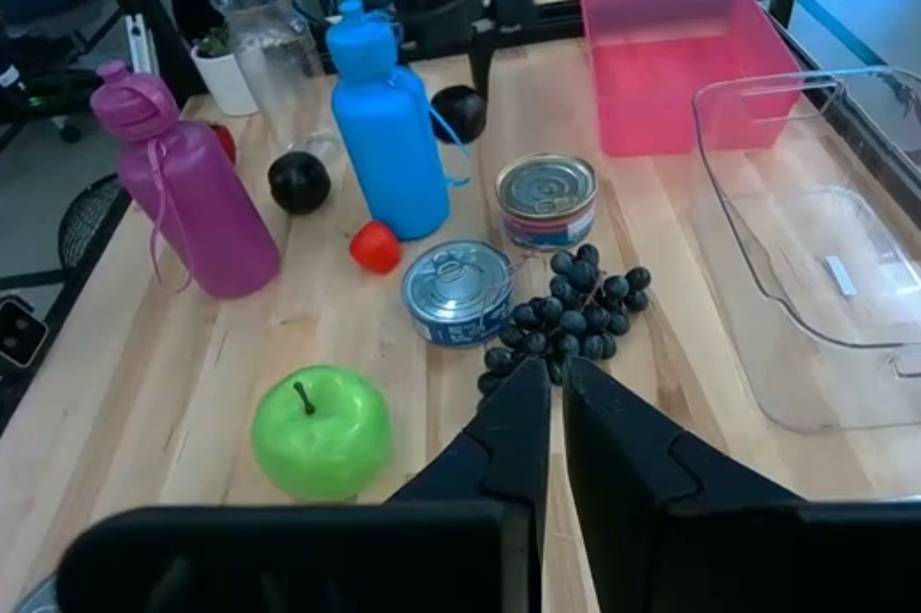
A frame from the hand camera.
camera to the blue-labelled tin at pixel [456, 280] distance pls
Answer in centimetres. About 43.4 cm
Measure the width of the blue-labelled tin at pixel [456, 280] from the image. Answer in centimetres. About 8.0 cm
